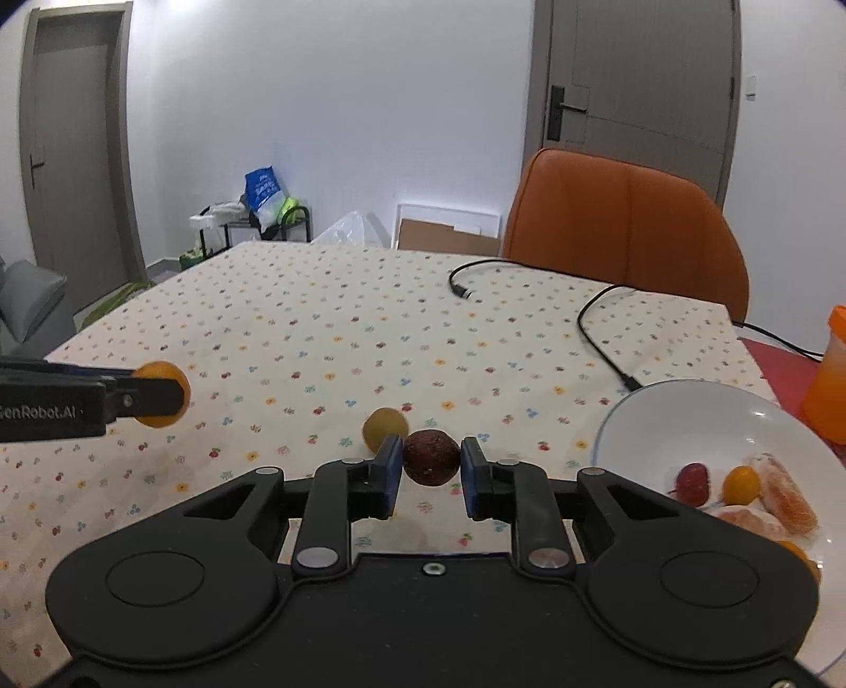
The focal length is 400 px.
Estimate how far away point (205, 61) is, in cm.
144.5
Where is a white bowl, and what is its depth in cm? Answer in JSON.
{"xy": [668, 426], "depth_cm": 20.4}
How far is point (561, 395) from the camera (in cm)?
25.9
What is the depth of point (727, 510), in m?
0.146
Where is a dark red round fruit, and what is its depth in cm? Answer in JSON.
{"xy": [430, 452], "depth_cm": 12.3}
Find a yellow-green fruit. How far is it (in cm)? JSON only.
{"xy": [386, 421], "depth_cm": 20.6}
